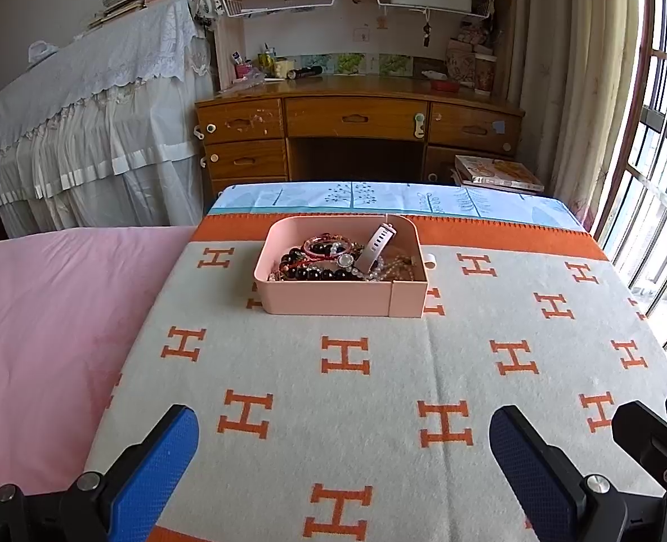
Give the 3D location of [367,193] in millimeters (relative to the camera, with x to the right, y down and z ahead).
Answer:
(57, -134, 581)

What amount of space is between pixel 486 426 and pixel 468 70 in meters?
1.460

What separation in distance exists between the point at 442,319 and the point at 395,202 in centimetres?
25.8

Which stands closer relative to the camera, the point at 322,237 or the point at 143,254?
the point at 322,237

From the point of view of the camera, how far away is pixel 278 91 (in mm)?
1115

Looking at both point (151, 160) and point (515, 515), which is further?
point (151, 160)

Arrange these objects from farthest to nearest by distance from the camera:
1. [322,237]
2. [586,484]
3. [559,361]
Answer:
[322,237] > [559,361] > [586,484]

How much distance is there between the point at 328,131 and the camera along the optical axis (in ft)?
3.775

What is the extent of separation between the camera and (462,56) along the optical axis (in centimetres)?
121.0

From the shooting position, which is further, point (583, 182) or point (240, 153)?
point (240, 153)

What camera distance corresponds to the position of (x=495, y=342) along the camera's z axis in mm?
323

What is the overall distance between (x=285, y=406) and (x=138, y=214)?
136.7 centimetres

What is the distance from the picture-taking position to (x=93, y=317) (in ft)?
1.803

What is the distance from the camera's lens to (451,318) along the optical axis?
1.154 ft

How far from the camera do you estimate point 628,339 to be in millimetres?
309

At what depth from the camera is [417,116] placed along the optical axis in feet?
3.497

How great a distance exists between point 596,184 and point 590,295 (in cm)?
48.6

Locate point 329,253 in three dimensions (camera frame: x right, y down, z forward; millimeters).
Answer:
(-5, -21, 422)

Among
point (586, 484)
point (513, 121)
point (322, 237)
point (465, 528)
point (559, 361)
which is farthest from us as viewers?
point (513, 121)

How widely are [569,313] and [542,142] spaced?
841 millimetres

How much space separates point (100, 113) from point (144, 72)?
25.7cm

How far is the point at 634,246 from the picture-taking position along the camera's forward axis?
2.404ft

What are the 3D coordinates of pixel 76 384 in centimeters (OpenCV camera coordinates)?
(-42.9, 17.2, 43.3)
